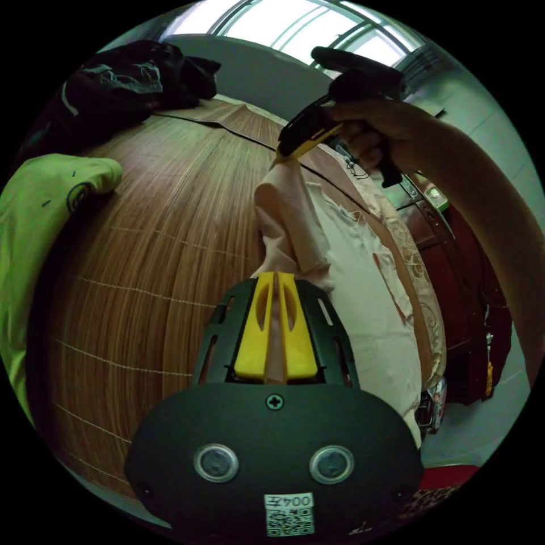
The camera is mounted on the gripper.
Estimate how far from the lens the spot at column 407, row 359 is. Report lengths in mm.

565 mm

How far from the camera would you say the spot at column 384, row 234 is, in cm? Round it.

120 cm

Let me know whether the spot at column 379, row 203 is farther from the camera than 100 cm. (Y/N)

Y

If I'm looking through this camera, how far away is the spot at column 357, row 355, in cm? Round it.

41 cm

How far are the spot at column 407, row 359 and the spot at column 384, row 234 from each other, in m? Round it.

1.07 m

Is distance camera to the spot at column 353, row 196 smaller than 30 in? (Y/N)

N

